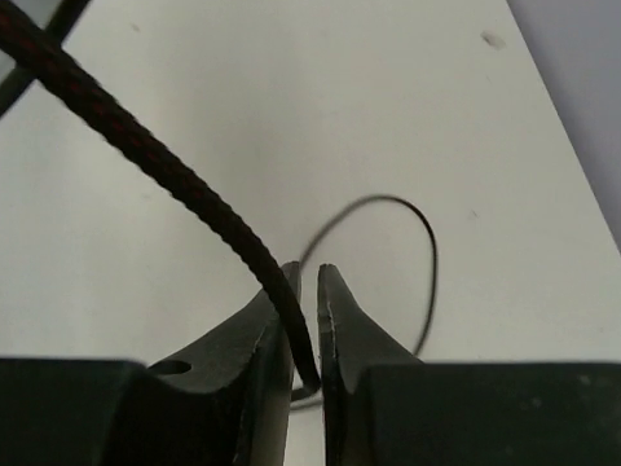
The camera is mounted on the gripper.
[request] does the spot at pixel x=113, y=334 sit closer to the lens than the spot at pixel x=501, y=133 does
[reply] Yes
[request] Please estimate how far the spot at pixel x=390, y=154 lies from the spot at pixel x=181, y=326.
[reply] 276 mm
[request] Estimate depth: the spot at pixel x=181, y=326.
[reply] 430 mm
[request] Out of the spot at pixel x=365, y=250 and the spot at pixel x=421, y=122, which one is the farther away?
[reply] The spot at pixel x=421, y=122
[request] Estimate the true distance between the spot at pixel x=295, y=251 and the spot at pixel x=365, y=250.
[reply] 68 mm
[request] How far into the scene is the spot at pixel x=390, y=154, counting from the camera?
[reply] 542 mm
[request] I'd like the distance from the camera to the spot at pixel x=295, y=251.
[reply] 476 mm
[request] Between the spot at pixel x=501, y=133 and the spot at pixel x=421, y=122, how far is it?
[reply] 100 mm
